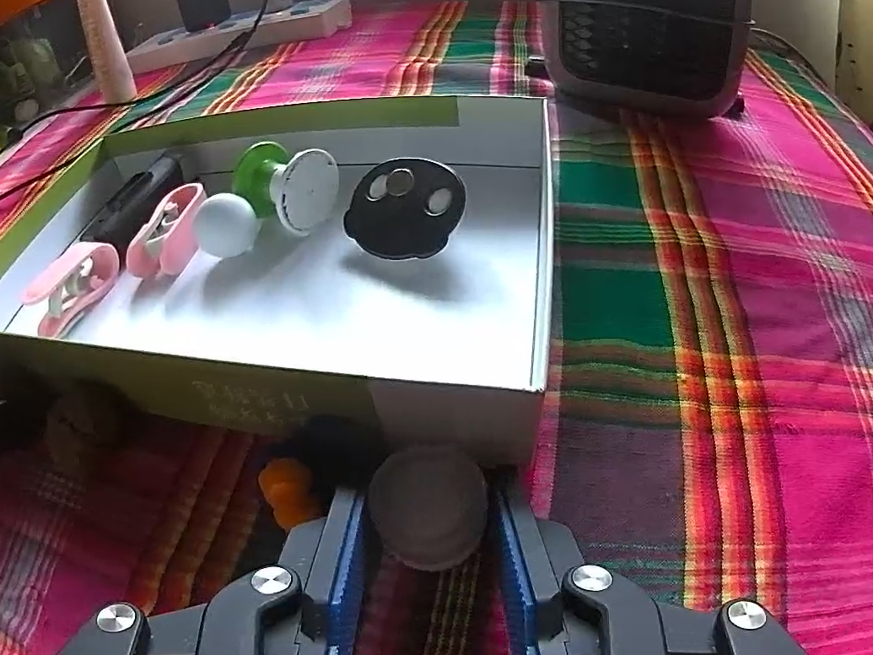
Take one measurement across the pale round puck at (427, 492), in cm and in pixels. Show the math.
Real size ≈ 2.9 cm
Edges: (427, 446), (427, 571)
Size in pixels = 571 - 446 = 125 px
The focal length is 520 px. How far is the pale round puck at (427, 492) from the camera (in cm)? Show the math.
Distance from the camera = focal length · real size / size in pixels = 520 · 2.9 / 125 = 12.1 cm
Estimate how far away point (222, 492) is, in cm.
13.5
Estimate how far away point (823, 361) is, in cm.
13.9
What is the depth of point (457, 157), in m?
0.218
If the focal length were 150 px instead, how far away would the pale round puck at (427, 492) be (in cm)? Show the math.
Distance from the camera = focal length · real size / size in pixels = 150 · 2.9 / 125 = 3.5 cm
